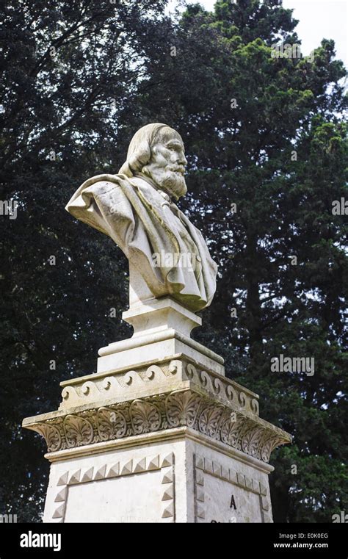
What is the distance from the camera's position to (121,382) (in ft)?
17.5

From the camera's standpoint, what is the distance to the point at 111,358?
5.66m

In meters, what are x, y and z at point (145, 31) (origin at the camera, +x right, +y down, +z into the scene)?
(-0.64, -5.42, 16.95)

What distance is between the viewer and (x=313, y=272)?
1747 centimetres

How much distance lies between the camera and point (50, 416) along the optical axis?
543 centimetres

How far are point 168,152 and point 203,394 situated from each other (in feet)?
7.43

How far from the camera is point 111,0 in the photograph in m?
16.6

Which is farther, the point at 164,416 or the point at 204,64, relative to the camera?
the point at 204,64

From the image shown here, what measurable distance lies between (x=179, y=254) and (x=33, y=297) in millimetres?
10629

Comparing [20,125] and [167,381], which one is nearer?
[167,381]

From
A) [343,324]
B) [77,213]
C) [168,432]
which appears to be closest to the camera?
[168,432]

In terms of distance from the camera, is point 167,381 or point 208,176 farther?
point 208,176

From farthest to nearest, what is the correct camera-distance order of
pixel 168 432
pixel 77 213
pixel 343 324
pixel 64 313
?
1. pixel 343 324
2. pixel 64 313
3. pixel 77 213
4. pixel 168 432

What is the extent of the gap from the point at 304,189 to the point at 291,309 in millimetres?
2796

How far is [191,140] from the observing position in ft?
66.4

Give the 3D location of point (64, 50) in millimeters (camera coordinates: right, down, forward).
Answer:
(-2385, -4977, 16812)

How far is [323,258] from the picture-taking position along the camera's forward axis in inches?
672

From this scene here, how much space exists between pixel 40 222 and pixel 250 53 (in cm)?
905

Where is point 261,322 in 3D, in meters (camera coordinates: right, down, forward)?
(2.12, 1.05, 18.69)

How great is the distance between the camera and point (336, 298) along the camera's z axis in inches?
709

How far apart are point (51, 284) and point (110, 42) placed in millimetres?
5710

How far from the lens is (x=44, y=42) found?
1628cm

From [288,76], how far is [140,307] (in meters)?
16.4
